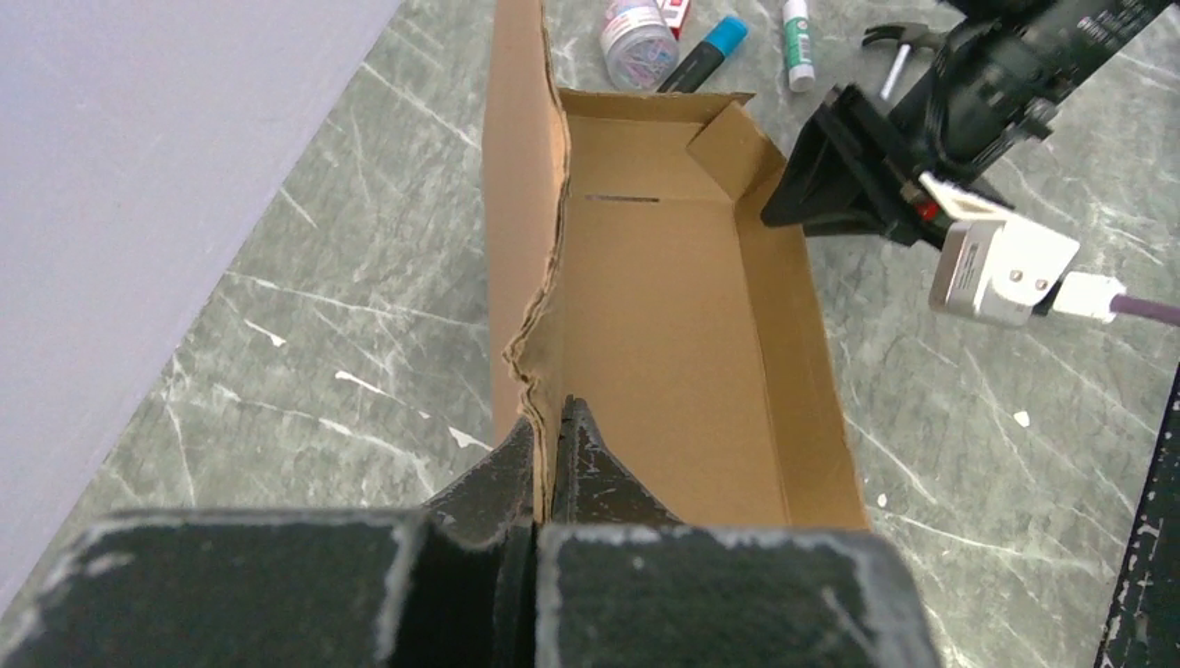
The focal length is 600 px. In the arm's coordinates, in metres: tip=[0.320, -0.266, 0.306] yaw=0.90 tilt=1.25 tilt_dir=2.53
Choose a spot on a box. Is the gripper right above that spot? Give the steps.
Box: pixel (653, 302)
Where the gripper would land: (658, 508)
Gap right in the image: about 0.004 m
Gap up in the image: about 0.138 m
Image right, in the arm's axes = (cos(yaw), sin(yaw)) = (cos(0.90), sin(0.90)) = (0.622, 0.783)
Image up, in the arm's axes = (-sin(yaw), cos(yaw)) = (-0.783, 0.622)
Move = gap right * image right + gap up * image up = 0.004 * (0.622, 0.783) + 0.138 * (-0.783, 0.622) = (-0.106, 0.089) m
Goal = tip + move = (0.320, -0.266) + (-0.106, 0.089) = (0.214, -0.177) m
Distance to move = sqrt((-0.106)^2 + 0.089^2) = 0.138 m
Lined up (within 0.02 m)? 0.138 >= 0.02, so no
